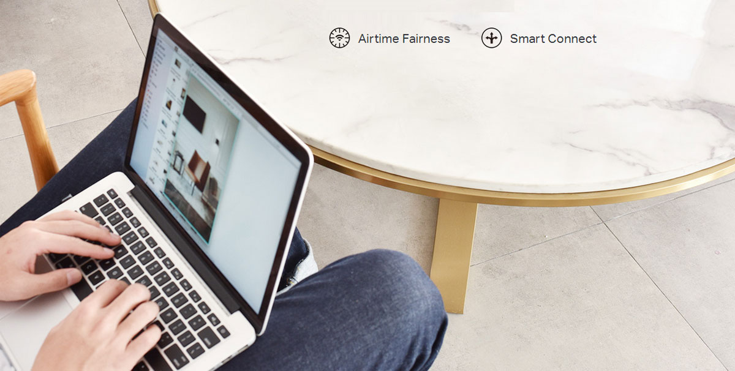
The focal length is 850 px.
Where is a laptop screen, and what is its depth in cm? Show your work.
Location: (214, 168)
Endpoints: (157, 30), (260, 306)
Size in the image = √((260 − 157)² + (306 − 30)²) = 295 px
Physical size ≈ 33.5 cm
Depth = focal length × physical size / size in the image = 850 × 33.5 / 295 = 96.5 cm
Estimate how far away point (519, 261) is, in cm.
172.8
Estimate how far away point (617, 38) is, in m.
1.296
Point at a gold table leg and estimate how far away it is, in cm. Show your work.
Location: (453, 251)
Endpoints: (449, 311), (456, 201)
Size in the image = √((456 − 449)² + (311 − 201)²) = 110 px
Physical size ≈ 21.1 cm
Depth = focal length × physical size / size in the image = 850 × 21.1 / 110 = 163.0 cm
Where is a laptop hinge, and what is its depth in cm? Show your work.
Location: (187, 250)
Endpoints: (135, 187), (237, 309)
Size in the image = √((237 − 135)² + (309 − 187)²) = 159 px
Physical size ≈ 19.3 cm
Depth = focal length × physical size / size in the image = 850 × 19.3 / 159 = 103.2 cm
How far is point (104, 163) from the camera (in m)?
1.180
